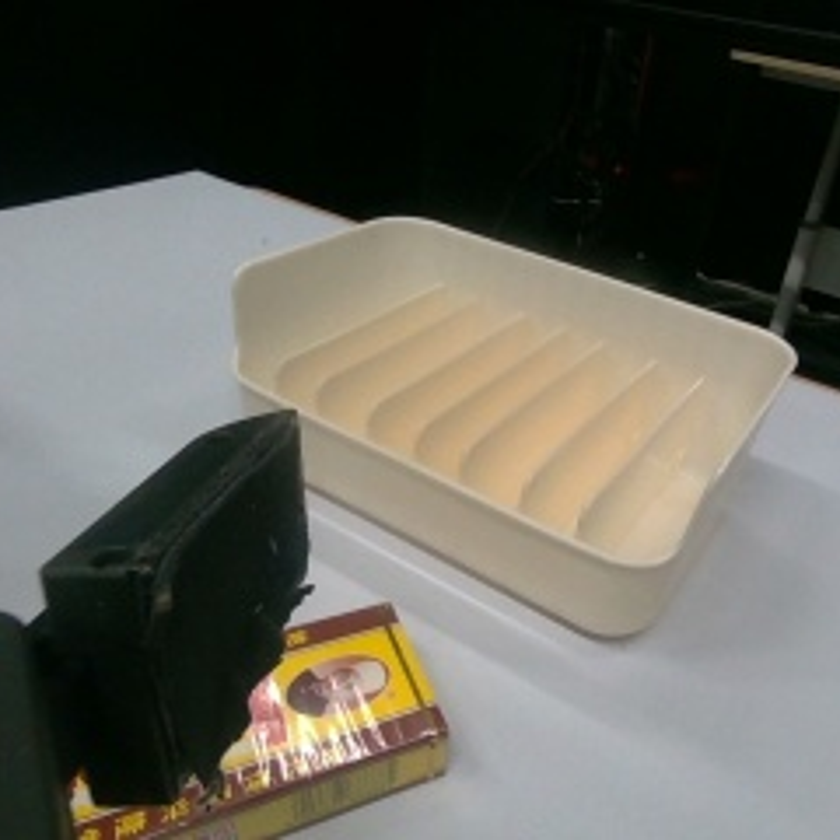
Actual length of the tray, please.
approximately 0.246 metres
Judging from the image, how far is the tray at pixel [491, 509] from the box at pixel [323, 712]?
approximately 0.092 metres
From the camera, how far is the box?
approximately 0.236 metres
